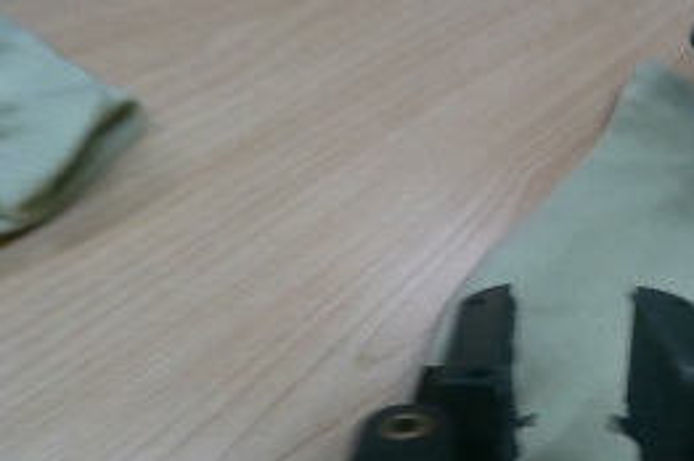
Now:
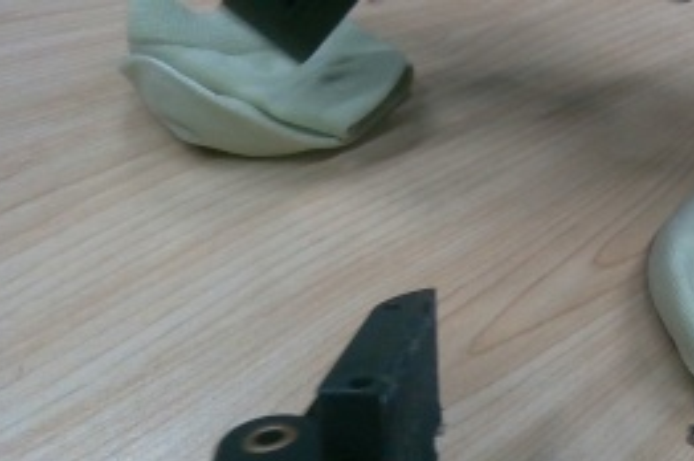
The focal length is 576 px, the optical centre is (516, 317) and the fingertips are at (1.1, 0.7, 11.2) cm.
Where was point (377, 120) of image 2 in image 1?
[80, 181]
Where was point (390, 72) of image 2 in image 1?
[80, 121]
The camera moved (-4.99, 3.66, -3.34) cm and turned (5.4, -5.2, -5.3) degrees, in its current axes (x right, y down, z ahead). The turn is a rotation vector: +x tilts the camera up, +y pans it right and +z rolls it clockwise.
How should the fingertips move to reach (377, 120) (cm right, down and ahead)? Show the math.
Match in image 1: (80, 181)
Lens distortion: small
With the camera's turn undone = (80, 181) rotated by (-5.4, 5.2, 5.3) degrees = (175, 209)
Disparity in x = 175 − 377 = -202 px
Pixels from centre = 175 − 516 = -341 px
Depth = (focal length × move right − pixels from centre × move ahead) ÷ disparity = (576 × (-4.99) − (-341) × (-3.34)) ÷ (-202) = (-2874.24 − 1138.94) ÷ (-202) = -4013.18 ÷ (-202) = 19.9 cm
Right of the camera = (x − centre x) × depth ÷ focal length = (377 − 516) × 19.9 ÷ 576 = -4.8 cm
Down from the camera = (y − centre y) × depth ÷ focal length = (120 − 317) × 19.9 ÷ 576 = -6.8 cm
From the fingertips = (right, down, depth) − fingertips = (-4.8, -6.8, 19.9) − (1.1, 0.7, 11.2) = (-5.9, -7.5, 8.7) cm
Would closing now pinch that exact spot? no
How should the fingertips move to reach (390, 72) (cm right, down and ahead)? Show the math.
Match in image 1: (80, 121)
Lens distortion: small
With the camera's turn undone = (80, 121) rotated by (-5.4, 5.2, 5.3) degrees = (183, 156)
Disparity in x = 183 − 390 = -207 px
Pixels from centre = 183 − 516 = -333 px
Depth = (focal length × move right − pixels from centre × move ahead) ÷ disparity = (576 × (-4.99) − (-333) × (-3.34)) ÷ (-207) = (-2874.24 − 1112.22) ÷ (-207) = -3986.46 ÷ (-207) = 19.3 cm
Right of the camera = (x − centre x) × depth ÷ focal length = (390 − 516) × 19.3 ÷ 576 = -4.2 cm
Down from the camera = (y − centre y) × depth ÷ focal length = (72 − 317) × 19.3 ÷ 576 = -8.2 cm
From the fingertips = (right, down, depth) − fingertips = (-4.2, -8.2, 19.3) − (1.1, 0.7, 11.2) = (-5.3, -8.9, 8.1) cm
Would closing now pinch that exact spot? no
